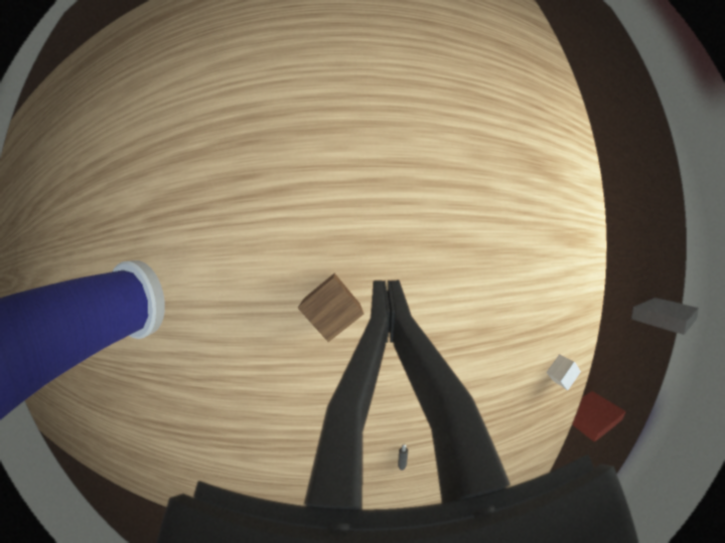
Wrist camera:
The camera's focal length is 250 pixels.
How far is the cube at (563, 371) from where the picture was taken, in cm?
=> It's about 25.2cm away.
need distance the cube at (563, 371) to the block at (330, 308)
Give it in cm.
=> Just about 32.3cm.
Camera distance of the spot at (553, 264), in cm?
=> Maybe 26.1cm.
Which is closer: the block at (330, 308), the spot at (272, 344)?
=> The block at (330, 308) is nearer the lens.
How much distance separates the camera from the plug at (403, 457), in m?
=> Maybe 0.255m.
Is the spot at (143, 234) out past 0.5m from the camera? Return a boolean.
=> false
